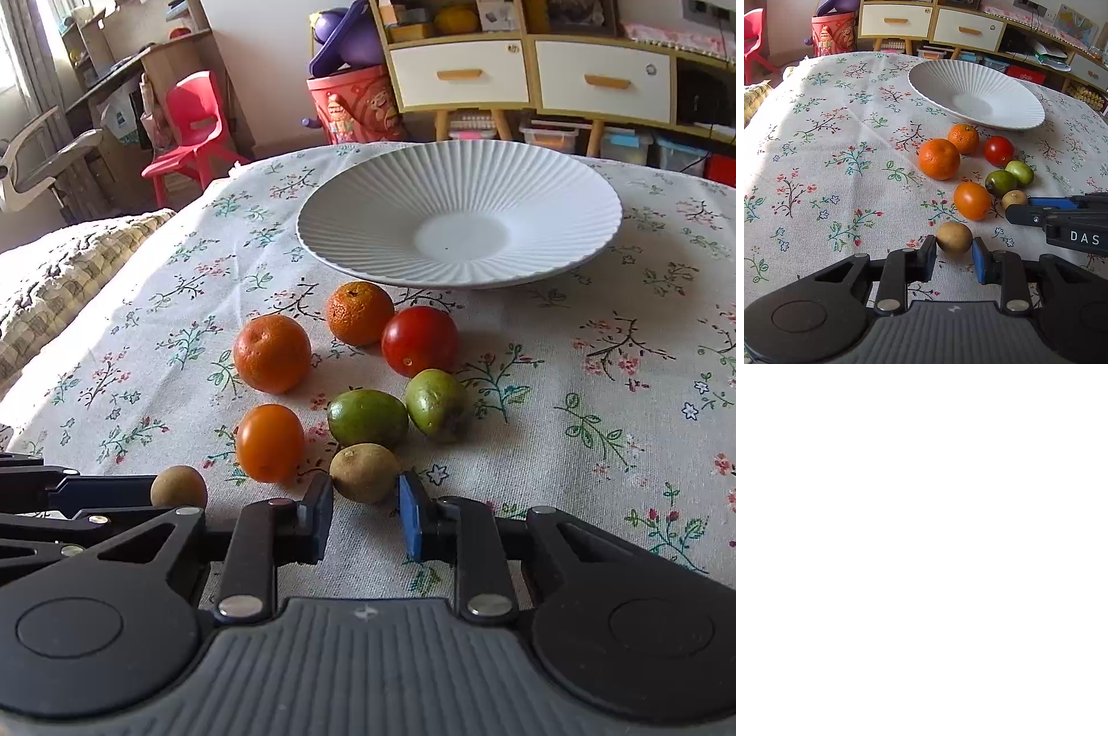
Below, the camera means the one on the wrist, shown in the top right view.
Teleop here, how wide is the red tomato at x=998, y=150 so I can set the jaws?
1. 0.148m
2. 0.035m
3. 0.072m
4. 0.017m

2.

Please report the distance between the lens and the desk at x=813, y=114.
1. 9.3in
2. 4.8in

1.

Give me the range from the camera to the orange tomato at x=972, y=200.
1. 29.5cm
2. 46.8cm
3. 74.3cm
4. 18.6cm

4.

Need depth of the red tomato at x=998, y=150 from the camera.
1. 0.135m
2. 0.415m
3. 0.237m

3.

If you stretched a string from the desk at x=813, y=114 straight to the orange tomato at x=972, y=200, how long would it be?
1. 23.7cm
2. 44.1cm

1.

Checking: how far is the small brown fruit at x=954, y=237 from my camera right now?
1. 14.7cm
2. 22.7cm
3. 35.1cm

1.

